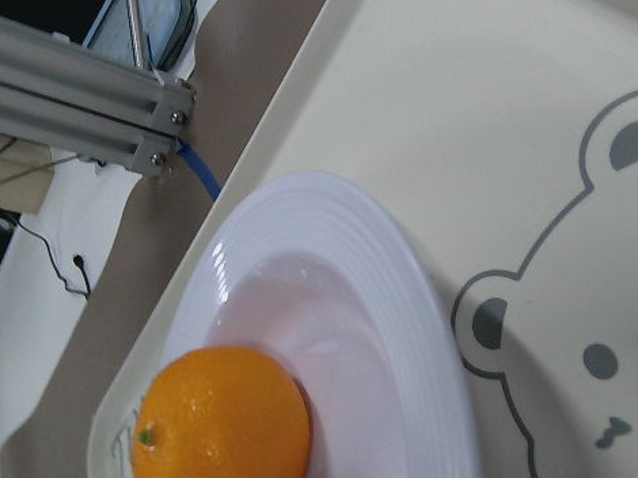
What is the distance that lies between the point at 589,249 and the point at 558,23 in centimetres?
7.6

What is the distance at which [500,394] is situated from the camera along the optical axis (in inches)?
7.30

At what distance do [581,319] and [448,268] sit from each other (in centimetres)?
4.9

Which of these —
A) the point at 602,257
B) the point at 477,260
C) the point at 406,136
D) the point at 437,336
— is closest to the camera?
the point at 437,336

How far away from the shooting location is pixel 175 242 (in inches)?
14.51

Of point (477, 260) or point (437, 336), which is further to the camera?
point (477, 260)

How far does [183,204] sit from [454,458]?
270mm

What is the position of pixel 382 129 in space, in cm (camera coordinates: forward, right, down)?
(25.4, 2.6, -4.4)

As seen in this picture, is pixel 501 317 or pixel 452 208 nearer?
pixel 501 317

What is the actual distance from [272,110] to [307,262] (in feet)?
0.41

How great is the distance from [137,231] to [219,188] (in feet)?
0.30

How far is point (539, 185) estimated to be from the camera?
0.20 m

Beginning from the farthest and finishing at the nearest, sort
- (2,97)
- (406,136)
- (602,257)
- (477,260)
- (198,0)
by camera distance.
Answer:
(198,0)
(2,97)
(406,136)
(477,260)
(602,257)

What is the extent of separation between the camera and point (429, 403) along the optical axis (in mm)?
141

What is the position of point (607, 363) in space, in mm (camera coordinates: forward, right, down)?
(166, 77, 33)

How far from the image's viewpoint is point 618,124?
7.05 inches

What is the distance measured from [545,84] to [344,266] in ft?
0.30

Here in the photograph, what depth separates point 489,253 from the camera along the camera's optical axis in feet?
0.66

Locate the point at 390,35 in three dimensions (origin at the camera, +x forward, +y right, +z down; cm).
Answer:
(26.3, 3.0, -8.6)

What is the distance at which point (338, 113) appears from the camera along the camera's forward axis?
0.28 m

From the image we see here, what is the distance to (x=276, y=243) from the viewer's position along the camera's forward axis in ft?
0.69

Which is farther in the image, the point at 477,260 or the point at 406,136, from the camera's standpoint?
the point at 406,136

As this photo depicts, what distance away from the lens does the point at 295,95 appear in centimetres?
29.9
